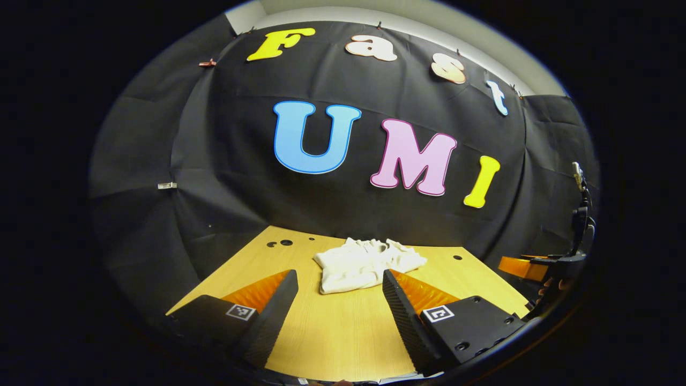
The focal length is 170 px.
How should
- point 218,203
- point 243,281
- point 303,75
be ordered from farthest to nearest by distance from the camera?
point 218,203
point 303,75
point 243,281

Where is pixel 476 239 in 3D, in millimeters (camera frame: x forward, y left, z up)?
(714, -743, -261)

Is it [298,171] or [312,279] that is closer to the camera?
[312,279]

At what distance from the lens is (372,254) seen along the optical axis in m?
0.666

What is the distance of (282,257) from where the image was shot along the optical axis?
0.563 metres

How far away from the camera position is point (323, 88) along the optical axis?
0.548m

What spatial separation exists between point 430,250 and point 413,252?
0.419 feet

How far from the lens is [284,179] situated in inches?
26.28

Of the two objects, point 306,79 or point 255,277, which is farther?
point 306,79

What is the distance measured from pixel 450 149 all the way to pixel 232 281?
3.129ft

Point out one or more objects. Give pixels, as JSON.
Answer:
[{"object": "counter", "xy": [343, 332]}]

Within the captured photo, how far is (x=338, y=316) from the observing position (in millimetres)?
322

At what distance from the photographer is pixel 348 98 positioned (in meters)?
0.561

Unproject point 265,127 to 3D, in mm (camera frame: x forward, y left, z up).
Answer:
(584, 312, 321)

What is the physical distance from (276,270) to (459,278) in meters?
0.664

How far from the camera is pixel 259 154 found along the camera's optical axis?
0.625 m

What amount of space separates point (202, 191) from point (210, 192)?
0.149 ft

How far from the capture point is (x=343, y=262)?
1.903ft
